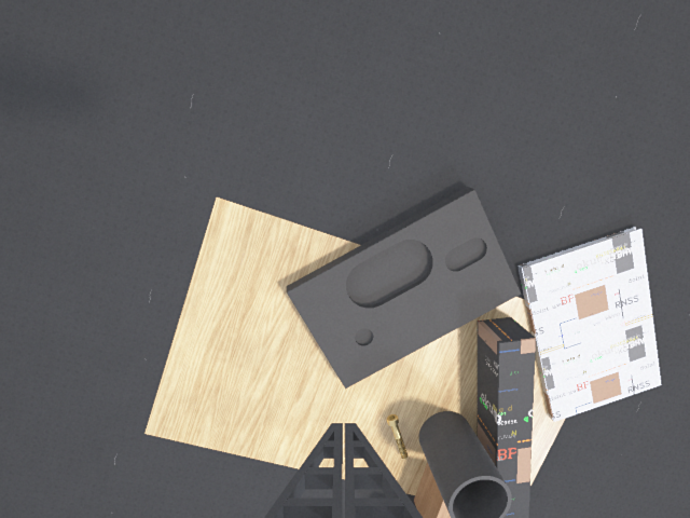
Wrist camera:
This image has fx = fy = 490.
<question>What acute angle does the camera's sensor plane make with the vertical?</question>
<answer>About 73°.</answer>
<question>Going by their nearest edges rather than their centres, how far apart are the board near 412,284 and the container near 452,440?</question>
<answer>About 8.9 centimetres.</answer>
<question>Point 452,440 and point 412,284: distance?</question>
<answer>About 16.0 centimetres.</answer>
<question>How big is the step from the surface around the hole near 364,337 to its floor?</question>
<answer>About 0.4 centimetres.</answer>
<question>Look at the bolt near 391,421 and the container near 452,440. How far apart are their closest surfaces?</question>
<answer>About 1.6 centimetres.</answer>
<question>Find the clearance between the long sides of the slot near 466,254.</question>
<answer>About 2.3 centimetres.</answer>
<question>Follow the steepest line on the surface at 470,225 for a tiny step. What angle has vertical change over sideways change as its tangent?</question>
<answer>About 0°.</answer>
